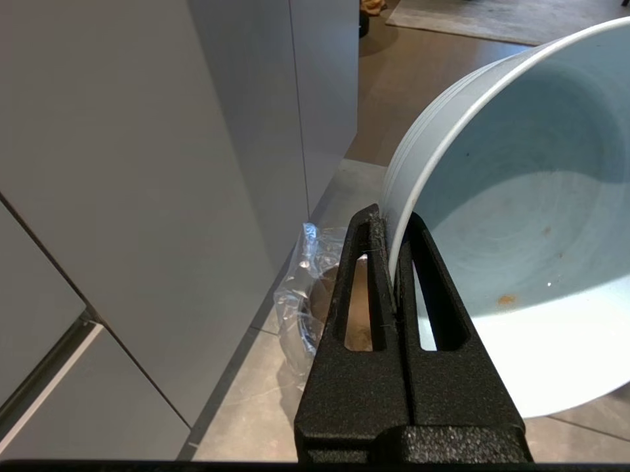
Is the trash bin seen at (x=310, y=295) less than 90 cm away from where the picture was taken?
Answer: Yes.
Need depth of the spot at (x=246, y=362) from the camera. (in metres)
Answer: About 0.835 m.
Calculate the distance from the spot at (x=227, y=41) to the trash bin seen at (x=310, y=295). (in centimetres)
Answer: About 32.5 cm.
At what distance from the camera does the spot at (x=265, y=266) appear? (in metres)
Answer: About 0.770 m.
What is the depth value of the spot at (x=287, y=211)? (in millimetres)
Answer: About 800 mm.
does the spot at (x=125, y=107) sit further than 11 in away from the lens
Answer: Yes.
